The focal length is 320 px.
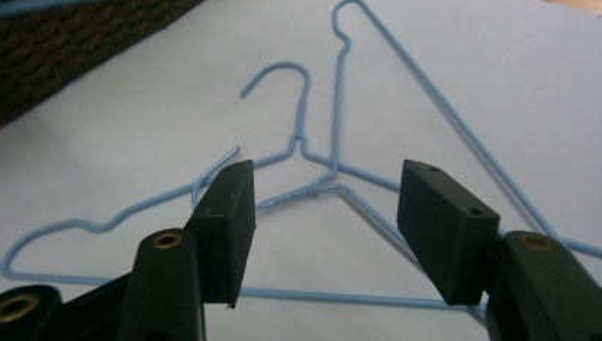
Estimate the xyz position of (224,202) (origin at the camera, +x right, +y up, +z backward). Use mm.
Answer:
(-20, -8, -80)

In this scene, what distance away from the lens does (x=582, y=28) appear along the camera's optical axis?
0.868 feet

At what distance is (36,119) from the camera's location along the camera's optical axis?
0.945ft

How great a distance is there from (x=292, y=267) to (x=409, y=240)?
0.359ft

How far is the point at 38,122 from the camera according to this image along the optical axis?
286 millimetres

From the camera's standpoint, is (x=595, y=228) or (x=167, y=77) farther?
(x=167, y=77)

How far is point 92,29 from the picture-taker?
0.29 m

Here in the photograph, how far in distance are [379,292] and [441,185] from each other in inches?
4.48

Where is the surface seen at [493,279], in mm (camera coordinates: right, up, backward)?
(44, -25, -72)

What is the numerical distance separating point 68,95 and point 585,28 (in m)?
0.47

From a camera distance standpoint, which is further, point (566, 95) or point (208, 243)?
point (566, 95)

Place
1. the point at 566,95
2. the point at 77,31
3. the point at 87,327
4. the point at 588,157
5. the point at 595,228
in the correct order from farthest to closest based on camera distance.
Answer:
the point at 77,31
the point at 566,95
the point at 588,157
the point at 595,228
the point at 87,327

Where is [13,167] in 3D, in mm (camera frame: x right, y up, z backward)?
(-243, 2, -262)

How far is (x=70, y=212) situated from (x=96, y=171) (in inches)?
1.41

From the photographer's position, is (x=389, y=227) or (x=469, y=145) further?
(x=469, y=145)

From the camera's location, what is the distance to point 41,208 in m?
0.24

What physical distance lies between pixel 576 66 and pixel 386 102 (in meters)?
0.15

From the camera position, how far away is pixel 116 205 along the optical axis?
23.1 cm

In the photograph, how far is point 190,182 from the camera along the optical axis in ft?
0.77

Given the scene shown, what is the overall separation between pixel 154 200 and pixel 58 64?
18.5 centimetres

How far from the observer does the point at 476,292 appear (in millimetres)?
77

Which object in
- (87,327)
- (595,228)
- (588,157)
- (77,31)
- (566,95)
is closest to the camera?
(87,327)

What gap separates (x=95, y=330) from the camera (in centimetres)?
6.1
